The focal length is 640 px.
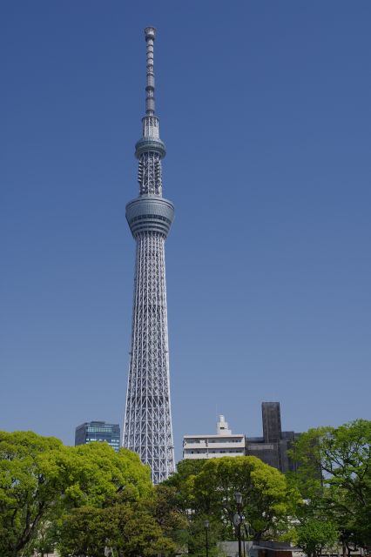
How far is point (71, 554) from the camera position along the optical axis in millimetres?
46500

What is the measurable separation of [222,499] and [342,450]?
23.5 meters

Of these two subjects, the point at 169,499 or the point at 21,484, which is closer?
the point at 21,484

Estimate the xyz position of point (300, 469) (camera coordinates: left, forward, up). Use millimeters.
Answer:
(-8468, 47000, -14135)

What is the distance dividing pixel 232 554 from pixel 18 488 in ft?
87.8

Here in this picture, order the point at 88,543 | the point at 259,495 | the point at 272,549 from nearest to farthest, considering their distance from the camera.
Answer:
the point at 88,543
the point at 272,549
the point at 259,495

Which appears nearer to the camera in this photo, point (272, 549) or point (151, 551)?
point (151, 551)

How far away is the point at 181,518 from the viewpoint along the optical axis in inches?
2105

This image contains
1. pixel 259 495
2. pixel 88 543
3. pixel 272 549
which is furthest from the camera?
pixel 259 495

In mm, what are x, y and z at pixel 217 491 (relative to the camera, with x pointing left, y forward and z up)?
(-3213, 64250, -21523)

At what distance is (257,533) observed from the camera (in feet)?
204

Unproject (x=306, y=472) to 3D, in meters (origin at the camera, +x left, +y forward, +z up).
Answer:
(-8.89, 46.84, -14.28)

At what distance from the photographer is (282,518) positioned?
6094 centimetres

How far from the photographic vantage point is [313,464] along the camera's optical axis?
153 feet

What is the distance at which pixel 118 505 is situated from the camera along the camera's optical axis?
4319cm

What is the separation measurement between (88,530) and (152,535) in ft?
14.3

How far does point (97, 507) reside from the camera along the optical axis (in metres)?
44.4

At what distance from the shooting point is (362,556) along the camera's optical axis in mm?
57688

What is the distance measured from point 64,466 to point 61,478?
84 cm

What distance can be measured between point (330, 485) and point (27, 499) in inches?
828

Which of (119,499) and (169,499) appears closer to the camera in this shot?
(119,499)

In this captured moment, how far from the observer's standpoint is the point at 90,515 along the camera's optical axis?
4181 centimetres

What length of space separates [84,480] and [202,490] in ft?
70.1
